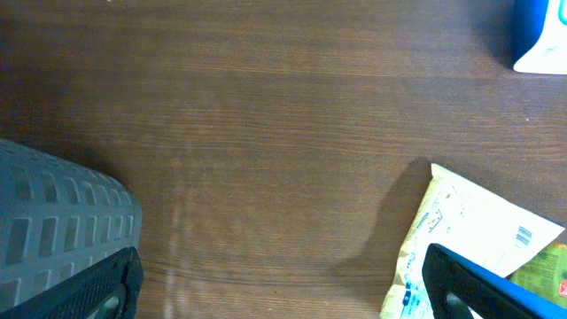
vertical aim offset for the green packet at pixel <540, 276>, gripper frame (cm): 15.9 down
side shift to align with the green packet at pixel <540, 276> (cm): 25.8 to the right
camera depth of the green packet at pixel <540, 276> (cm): 28.7
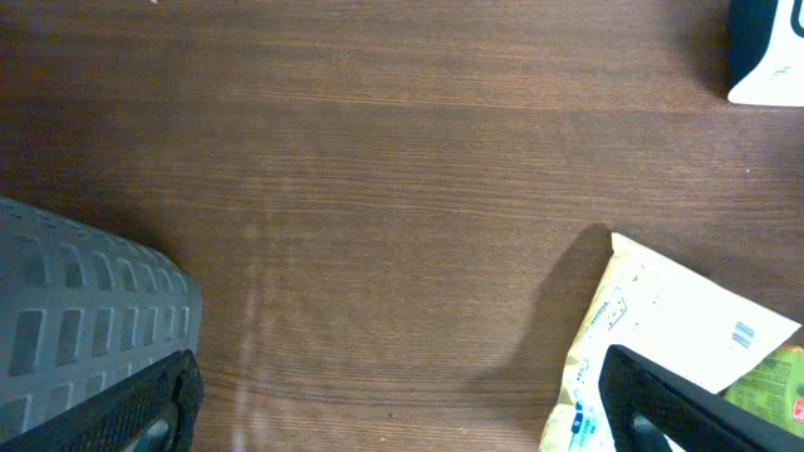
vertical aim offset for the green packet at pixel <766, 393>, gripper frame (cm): 16.0 down
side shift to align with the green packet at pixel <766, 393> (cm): 25.9 to the right
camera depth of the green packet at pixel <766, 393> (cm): 28.7
